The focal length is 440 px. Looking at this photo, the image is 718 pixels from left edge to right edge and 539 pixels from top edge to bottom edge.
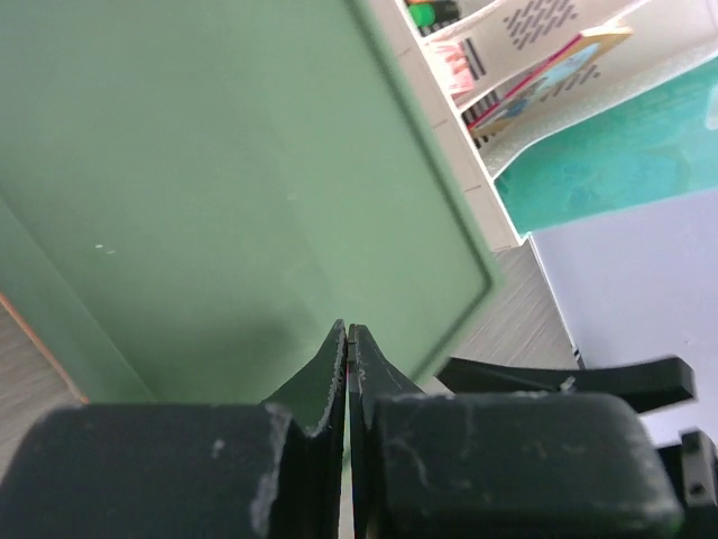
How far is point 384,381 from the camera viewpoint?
9.1cm

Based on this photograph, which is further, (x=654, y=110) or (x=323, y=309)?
(x=654, y=110)

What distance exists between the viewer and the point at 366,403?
0.253 feet

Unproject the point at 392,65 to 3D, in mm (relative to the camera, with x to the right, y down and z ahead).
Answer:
(15, -98, 209)

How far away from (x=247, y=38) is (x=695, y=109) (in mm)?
506

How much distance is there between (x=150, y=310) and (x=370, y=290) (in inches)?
3.33

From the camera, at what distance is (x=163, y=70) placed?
0.472ft

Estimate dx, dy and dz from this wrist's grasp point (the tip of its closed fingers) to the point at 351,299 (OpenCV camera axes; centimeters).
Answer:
(0.0, -0.7, 2.6)

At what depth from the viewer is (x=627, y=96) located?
486mm

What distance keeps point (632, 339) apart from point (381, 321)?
2.306ft

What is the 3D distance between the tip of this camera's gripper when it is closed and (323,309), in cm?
2.1

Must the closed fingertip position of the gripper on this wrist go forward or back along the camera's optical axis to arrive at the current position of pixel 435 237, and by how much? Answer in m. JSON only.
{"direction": "forward", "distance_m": 0.063}

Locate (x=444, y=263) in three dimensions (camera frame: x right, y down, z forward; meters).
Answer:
(0.041, -0.004, 0.214)

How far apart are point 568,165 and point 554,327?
0.838ft

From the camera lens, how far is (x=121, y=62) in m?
0.14

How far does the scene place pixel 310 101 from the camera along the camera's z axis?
0.18 m

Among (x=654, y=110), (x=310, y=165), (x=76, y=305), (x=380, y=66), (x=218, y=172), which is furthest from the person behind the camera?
(x=654, y=110)

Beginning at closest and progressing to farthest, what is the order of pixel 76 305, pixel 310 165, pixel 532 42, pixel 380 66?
pixel 76 305 < pixel 310 165 < pixel 380 66 < pixel 532 42

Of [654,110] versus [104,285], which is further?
[654,110]

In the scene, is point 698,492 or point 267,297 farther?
point 698,492

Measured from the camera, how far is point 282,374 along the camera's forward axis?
0.501ft

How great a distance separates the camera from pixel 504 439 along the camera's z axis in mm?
32

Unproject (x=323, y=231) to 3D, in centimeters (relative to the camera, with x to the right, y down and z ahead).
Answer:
(-1.4, -1.6, 17.2)

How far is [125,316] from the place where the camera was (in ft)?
0.41

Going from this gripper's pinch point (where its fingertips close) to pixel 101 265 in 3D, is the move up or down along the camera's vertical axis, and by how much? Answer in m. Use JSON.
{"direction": "up", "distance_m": 0.020}

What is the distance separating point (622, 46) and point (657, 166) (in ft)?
0.52

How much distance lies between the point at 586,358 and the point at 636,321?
0.420 feet
